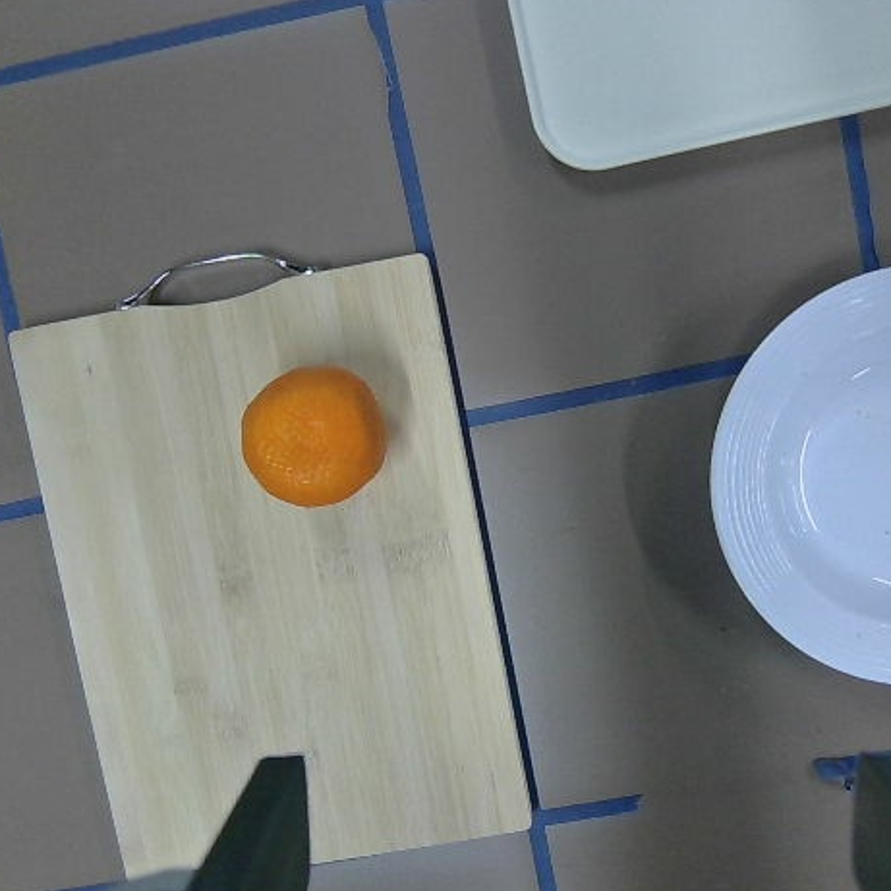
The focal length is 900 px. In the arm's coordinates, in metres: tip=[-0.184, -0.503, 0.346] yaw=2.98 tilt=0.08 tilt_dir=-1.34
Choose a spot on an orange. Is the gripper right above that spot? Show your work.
Orange: at (312, 428)
Going straight down, the gripper lands at: (550, 532)
Gap right in the picture: about -0.114 m
Gap up in the picture: about 0.064 m
Picture right, in the arm's axes = (cos(yaw), sin(yaw)) = (cos(2.98), sin(2.98)) = (-0.987, 0.161)
Picture up, in the arm's axes = (-sin(yaw), cos(yaw)) = (-0.161, -0.987)
Move = gap right * picture right + gap up * picture up = -0.114 * (-0.987, 0.161) + 0.064 * (-0.161, -0.987) = (0.102, -0.082) m
New position = tip + move = (-0.184, -0.503) + (0.102, -0.082) = (-0.082, -0.585) m
Length of the move = sqrt(0.102^2 + (-0.082)^2) = 0.131 m
Lined up (within 0.02 m)? 0.131 >= 0.02, so no
